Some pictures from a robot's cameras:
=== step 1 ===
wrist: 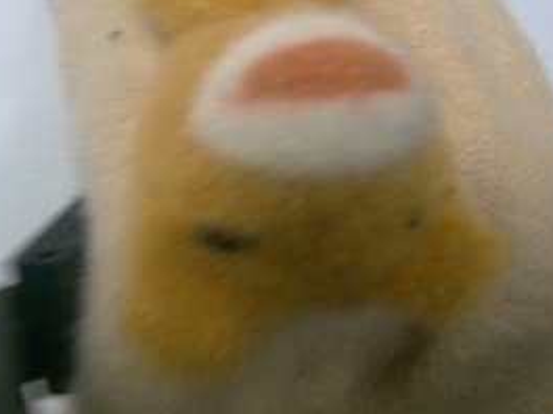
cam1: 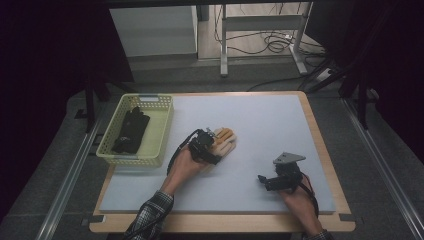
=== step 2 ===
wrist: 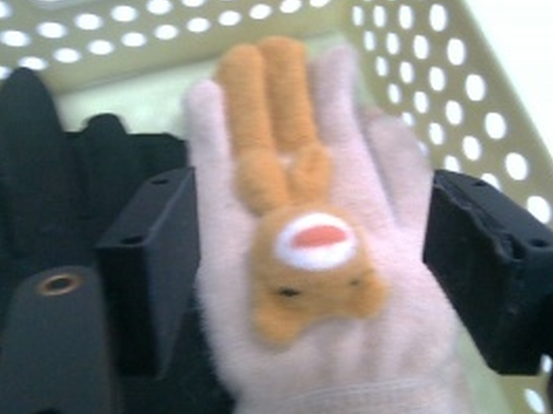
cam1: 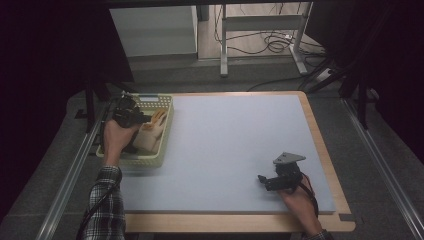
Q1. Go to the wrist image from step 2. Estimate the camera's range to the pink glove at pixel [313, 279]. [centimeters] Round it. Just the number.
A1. 14

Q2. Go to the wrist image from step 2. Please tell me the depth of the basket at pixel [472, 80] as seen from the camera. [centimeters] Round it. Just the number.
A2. 15

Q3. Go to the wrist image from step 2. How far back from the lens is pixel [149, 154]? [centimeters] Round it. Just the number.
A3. 18

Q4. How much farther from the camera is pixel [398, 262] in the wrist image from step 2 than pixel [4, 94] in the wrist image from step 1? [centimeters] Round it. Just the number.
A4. 4

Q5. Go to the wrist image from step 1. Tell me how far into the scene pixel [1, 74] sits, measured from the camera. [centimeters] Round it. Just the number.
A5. 11

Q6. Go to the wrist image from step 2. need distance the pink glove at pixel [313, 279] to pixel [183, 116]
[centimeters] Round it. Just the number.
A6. 9

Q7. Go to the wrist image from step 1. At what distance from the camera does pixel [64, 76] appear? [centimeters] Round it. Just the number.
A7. 11

